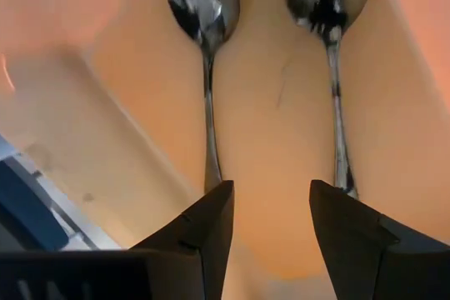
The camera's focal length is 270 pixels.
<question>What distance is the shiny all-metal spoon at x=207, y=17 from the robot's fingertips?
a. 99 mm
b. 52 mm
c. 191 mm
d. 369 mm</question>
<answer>a</answer>
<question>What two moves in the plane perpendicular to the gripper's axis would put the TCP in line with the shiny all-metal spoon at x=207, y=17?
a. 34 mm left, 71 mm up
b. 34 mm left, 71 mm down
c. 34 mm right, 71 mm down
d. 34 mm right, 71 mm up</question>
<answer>a</answer>
